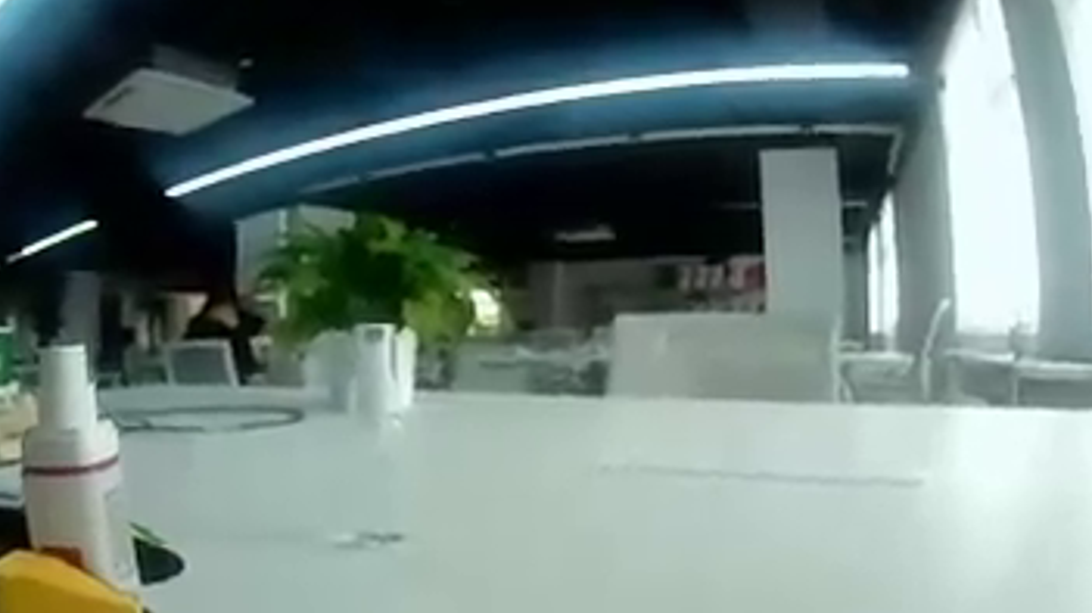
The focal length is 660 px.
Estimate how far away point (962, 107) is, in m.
3.029
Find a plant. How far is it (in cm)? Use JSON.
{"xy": [374, 266], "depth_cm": 92.6}
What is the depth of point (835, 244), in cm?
493.6
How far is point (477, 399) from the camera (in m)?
1.187
